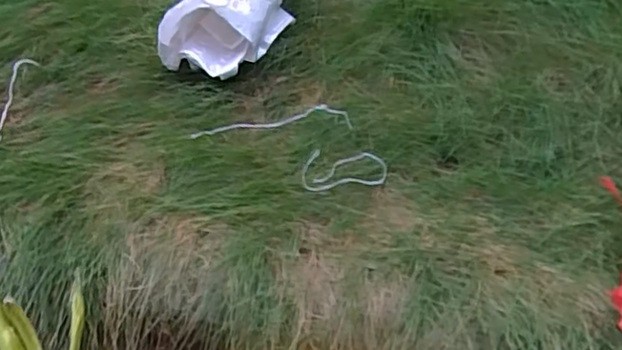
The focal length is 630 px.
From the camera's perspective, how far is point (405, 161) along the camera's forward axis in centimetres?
89.6

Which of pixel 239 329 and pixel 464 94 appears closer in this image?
pixel 239 329

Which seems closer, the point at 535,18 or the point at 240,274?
the point at 240,274

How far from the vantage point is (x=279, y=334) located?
672 millimetres

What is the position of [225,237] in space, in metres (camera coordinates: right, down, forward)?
(-0.100, 0.073, 0.728)

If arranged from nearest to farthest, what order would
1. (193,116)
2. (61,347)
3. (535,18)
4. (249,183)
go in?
(61,347) < (249,183) < (193,116) < (535,18)

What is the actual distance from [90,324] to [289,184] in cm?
30.4

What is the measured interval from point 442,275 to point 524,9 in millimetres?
561

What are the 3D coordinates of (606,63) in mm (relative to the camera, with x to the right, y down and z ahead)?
(468, -179, 1051)

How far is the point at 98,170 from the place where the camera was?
2.611 feet

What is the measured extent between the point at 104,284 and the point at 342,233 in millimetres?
289

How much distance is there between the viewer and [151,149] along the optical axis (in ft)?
2.89

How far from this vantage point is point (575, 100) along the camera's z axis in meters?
1.02

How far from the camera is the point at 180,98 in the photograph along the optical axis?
0.94m

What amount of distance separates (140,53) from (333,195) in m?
0.40

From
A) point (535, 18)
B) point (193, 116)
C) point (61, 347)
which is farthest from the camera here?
point (535, 18)

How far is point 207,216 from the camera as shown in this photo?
0.76 meters

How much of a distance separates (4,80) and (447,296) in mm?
720

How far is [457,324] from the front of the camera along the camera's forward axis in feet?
2.28

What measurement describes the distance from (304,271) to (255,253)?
0.06 m

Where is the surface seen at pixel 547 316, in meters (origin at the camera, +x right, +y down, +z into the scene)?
(0.247, 0.149, 0.694)

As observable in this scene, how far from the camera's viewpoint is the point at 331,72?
0.99 meters

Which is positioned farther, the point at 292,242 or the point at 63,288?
the point at 292,242
